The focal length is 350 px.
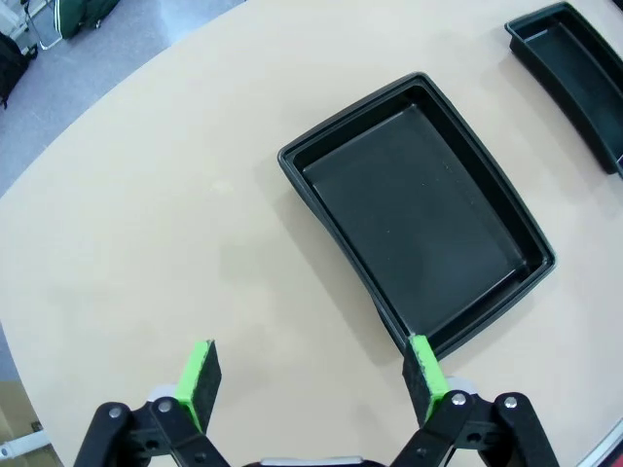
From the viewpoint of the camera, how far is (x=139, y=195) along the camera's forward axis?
0.29 m

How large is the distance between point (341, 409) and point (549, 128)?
0.31 m

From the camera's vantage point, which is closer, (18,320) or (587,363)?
(587,363)

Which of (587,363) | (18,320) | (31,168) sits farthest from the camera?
(31,168)

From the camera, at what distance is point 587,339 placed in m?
0.23

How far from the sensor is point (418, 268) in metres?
0.26

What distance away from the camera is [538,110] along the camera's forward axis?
0.892 feet

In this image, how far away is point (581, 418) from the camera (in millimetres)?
221

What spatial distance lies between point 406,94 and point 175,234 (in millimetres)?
224

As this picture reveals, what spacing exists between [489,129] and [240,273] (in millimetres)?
246

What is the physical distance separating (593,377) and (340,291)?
0.25 m

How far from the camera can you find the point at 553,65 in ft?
0.91

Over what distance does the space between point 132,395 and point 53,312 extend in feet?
0.41

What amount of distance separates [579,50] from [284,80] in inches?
13.60

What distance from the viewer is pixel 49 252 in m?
0.29

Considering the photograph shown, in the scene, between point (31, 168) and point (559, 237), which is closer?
point (559, 237)

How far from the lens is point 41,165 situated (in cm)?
31.4

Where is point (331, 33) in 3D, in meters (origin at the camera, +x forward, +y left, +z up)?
(0.304, -0.018, 0.200)

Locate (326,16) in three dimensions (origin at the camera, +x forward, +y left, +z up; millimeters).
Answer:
(308, -14, 227)

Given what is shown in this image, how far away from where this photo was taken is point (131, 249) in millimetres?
284

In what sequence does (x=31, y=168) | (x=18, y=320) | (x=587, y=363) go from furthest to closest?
(x=31, y=168)
(x=18, y=320)
(x=587, y=363)

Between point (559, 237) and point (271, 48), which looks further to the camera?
point (271, 48)

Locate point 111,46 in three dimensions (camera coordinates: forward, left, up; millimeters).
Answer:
(1402, 1038, 988)
